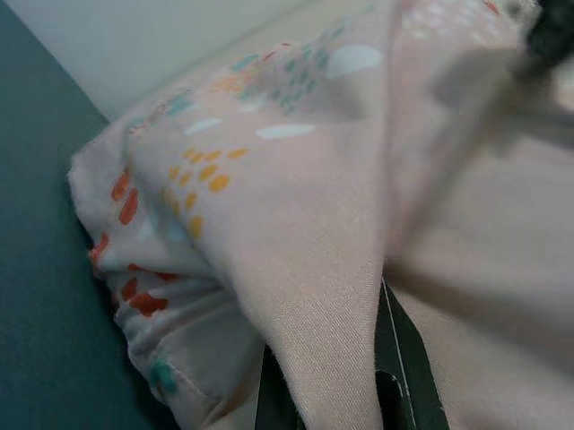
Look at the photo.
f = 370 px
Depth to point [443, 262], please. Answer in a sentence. Seen from the camera, point [443, 262] lies at a depth of 3.7 inches.
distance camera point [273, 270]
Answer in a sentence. The depth of point [273, 270] is 2.8 inches.
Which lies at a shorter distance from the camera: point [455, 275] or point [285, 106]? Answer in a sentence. Of point [455, 275] and point [285, 106], the shallower in depth is point [455, 275].
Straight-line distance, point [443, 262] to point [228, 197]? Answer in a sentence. The 3D distance between point [443, 262] and point [228, 197] comes to 2.3 inches.
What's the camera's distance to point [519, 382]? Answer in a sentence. In camera coordinates, point [519, 382] has a depth of 3.0 inches.
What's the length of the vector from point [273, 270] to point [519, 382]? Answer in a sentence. Point [273, 270] and point [519, 382] sit about 2.3 inches from each other.
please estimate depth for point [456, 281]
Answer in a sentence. Point [456, 281] appears at a camera distance of 3.5 inches.
